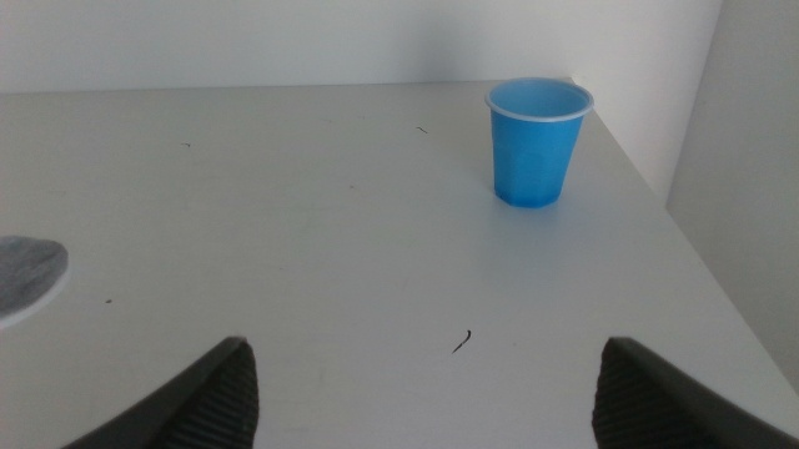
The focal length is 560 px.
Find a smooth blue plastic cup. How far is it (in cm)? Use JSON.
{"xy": [537, 140], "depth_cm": 37.9}
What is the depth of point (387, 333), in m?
0.321
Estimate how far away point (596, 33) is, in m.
0.615
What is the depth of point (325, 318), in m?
0.333
